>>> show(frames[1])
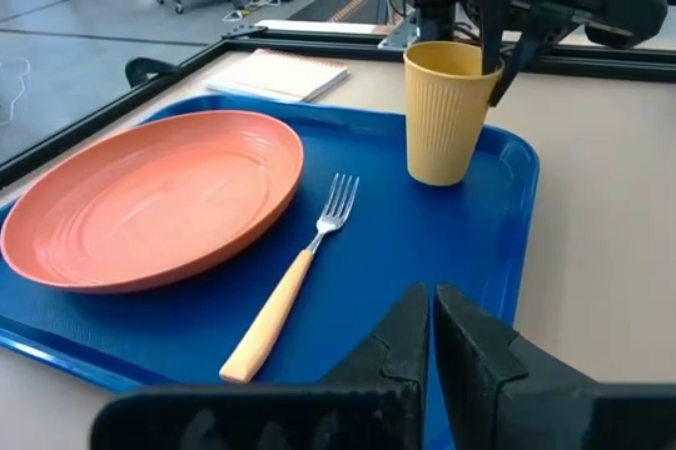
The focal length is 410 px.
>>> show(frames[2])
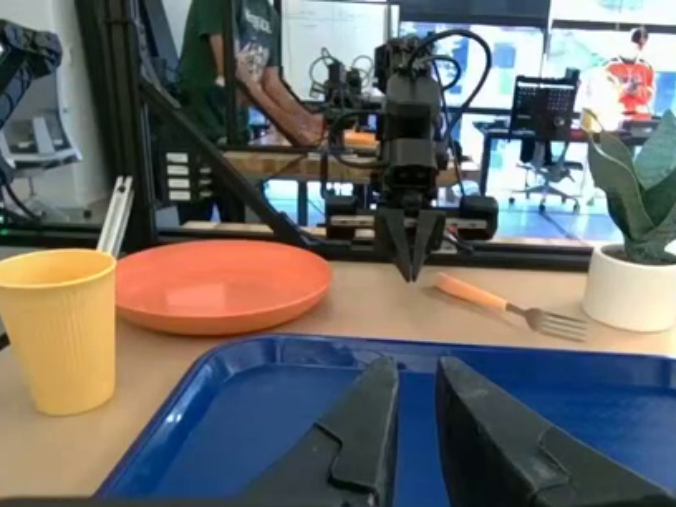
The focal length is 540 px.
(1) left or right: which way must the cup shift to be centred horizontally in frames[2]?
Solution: right
